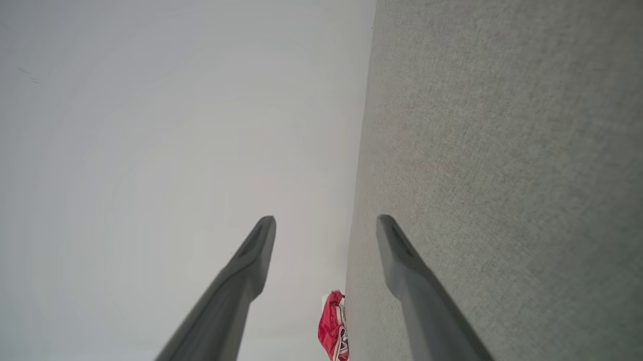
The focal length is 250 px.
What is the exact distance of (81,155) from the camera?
56.5cm

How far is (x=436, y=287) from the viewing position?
2.77 inches

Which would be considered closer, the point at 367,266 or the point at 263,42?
the point at 367,266

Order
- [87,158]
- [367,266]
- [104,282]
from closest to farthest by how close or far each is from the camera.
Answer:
[367,266] < [87,158] < [104,282]

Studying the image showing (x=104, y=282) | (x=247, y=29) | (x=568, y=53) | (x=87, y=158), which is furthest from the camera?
(x=104, y=282)

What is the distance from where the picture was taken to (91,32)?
1.493ft

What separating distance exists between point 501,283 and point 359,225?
27.6 centimetres

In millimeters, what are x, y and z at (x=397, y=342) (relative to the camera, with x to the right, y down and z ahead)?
(86, 181, 274)

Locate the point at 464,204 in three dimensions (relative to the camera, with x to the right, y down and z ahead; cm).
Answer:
(9.0, 1.6, 15.4)

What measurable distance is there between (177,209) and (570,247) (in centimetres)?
76.3

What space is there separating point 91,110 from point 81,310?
75.5cm

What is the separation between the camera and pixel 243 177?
64.8 cm

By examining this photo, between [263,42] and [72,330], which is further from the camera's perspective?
[72,330]

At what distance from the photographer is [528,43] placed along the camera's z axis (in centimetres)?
10.8

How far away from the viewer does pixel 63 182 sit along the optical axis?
0.591 meters

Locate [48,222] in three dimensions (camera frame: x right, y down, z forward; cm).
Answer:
(-73.3, 11.5, 64.0)

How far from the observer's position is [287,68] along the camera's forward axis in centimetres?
52.7

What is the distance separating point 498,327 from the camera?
134mm

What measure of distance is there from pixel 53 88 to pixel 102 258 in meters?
0.500

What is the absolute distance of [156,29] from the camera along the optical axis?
1.535ft

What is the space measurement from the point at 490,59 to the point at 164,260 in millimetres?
914

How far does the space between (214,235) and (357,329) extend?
0.478 metres

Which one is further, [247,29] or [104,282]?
[104,282]
